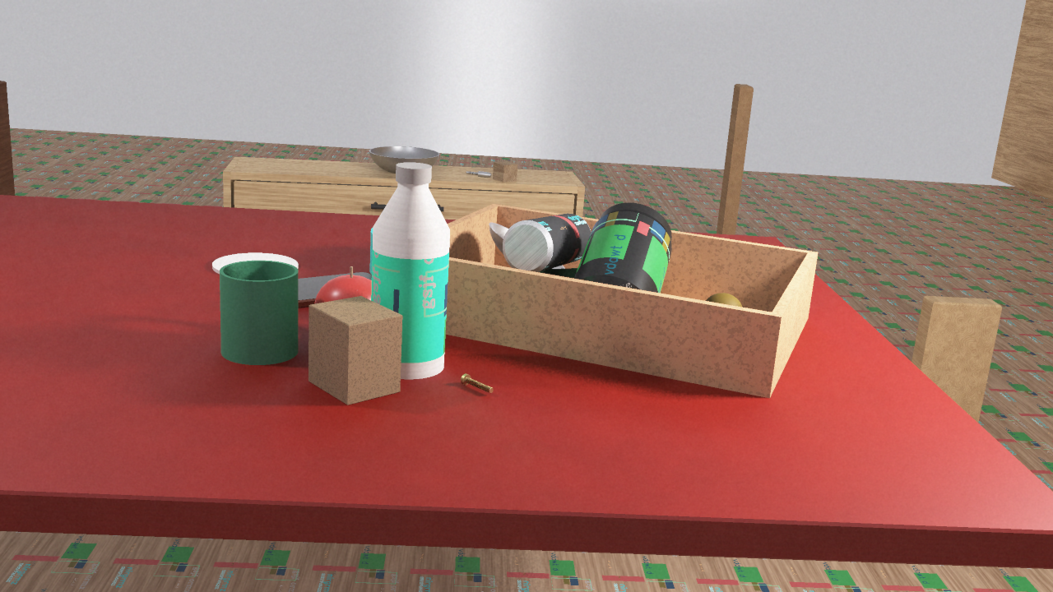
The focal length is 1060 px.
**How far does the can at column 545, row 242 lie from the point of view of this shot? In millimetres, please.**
1030

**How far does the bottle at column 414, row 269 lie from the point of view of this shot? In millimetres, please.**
890

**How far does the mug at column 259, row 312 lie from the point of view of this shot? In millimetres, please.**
913

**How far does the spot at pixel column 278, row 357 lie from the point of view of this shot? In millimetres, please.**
933

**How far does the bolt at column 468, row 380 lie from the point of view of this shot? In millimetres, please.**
910

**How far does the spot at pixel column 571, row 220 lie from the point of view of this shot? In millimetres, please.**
1114

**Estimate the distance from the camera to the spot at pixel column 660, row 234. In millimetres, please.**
1043

